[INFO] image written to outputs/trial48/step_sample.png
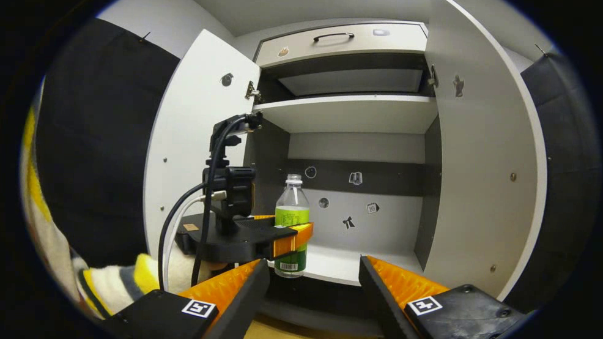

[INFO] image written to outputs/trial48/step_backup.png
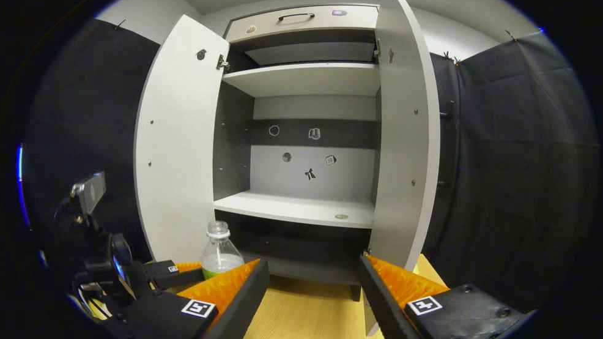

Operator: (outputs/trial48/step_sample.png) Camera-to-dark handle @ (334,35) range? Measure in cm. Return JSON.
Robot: {"result_cm": 43.5}
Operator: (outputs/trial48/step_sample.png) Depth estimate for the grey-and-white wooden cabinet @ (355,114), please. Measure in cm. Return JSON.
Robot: {"result_cm": 49.1}
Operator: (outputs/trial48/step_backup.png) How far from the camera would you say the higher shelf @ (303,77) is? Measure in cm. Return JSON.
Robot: {"result_cm": 54.0}
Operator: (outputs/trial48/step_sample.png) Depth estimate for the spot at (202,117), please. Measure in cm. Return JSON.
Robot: {"result_cm": 36.6}
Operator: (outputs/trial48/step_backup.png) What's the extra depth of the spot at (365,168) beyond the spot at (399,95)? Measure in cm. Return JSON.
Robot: {"result_cm": 38.6}
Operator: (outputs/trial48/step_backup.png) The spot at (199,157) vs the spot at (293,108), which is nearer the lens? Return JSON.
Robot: {"result": "spot at (199,157)"}
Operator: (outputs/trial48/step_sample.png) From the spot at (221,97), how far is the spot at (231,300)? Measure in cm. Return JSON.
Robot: {"result_cm": 45.1}
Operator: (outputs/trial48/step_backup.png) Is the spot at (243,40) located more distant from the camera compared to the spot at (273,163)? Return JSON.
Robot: {"result": false}
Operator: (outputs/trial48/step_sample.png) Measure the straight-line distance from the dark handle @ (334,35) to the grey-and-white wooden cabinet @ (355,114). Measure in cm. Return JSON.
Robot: {"result_cm": 28.2}
